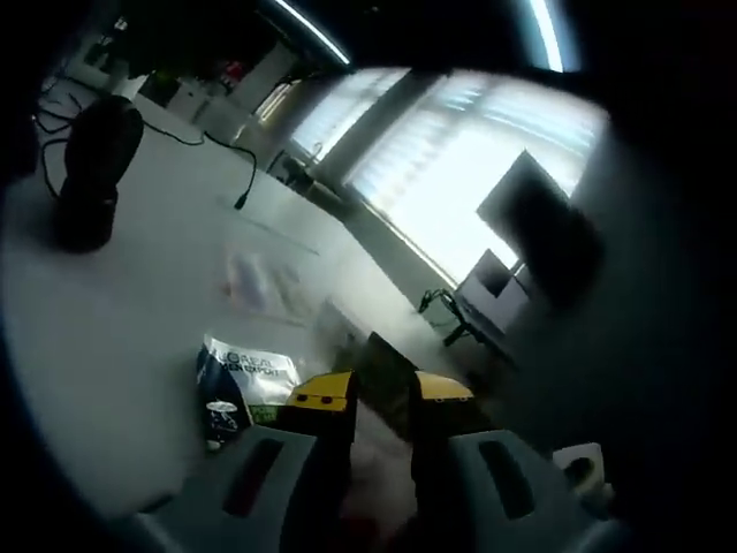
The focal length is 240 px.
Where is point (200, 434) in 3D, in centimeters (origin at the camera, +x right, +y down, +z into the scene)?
(-13.3, 12.8, 11.5)

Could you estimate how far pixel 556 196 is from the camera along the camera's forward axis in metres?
0.79

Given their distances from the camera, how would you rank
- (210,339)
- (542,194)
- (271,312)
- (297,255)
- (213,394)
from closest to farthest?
(213,394)
(210,339)
(271,312)
(297,255)
(542,194)

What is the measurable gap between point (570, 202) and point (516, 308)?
53.4 cm

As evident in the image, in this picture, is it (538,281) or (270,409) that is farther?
(538,281)

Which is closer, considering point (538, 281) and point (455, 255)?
point (538, 281)

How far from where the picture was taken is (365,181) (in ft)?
7.03

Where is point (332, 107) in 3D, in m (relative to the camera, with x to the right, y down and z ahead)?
(-0.670, -2.455, 3.130)

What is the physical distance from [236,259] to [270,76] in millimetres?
5283

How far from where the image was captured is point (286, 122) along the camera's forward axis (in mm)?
4034

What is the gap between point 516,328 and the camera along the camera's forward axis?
2.898 ft

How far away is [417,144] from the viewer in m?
1.91

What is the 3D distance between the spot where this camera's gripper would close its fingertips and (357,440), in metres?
0.17

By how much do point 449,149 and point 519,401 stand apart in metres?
1.76

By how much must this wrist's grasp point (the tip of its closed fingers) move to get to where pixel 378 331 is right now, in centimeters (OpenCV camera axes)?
(0.8, 9.2, 40.6)

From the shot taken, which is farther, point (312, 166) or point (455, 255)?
point (312, 166)

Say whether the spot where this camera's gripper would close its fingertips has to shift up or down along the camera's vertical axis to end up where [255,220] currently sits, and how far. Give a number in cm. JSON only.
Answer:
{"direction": "up", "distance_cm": 17.2}

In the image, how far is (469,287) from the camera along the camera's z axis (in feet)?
3.09

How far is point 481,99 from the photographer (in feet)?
5.33

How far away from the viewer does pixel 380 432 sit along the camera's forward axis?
251 mm

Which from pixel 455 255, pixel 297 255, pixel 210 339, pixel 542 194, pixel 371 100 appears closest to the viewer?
pixel 210 339

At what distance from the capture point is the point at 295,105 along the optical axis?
398.3cm

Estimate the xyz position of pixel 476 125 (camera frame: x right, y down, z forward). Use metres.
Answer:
(0.814, -1.153, 1.610)

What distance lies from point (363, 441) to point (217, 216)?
1.631 feet

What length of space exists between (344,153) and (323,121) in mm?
1241

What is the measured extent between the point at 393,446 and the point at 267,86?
5.66 m

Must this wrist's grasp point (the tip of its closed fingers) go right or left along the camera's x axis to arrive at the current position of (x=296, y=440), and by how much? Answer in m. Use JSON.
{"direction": "left", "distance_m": 0.021}
